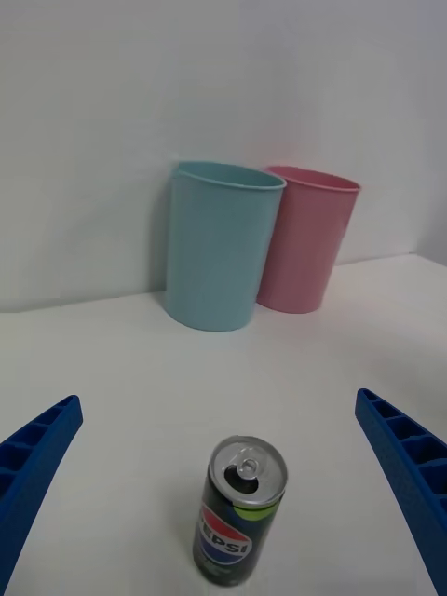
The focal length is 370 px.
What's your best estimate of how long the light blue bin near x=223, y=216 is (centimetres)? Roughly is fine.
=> Roughly 27 cm
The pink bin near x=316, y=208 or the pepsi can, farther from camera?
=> The pink bin
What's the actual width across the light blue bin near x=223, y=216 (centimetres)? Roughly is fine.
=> Roughly 14 cm
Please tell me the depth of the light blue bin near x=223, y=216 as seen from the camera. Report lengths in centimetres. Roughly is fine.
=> Roughly 48 cm
